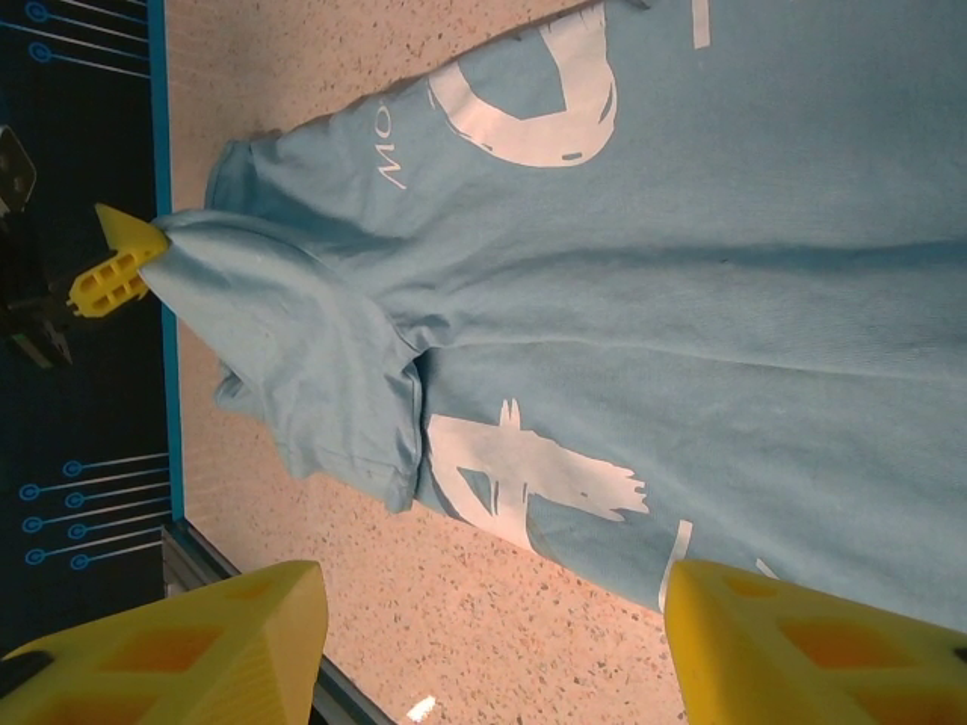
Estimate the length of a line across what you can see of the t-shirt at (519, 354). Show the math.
Real size ≈ 20.6 cm
Opposite edges: (519, 30), (519, 547)
Apparent size = 547 - 30 = 517 px
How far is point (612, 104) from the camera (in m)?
0.204
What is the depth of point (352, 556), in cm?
37.7
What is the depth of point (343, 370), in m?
0.318
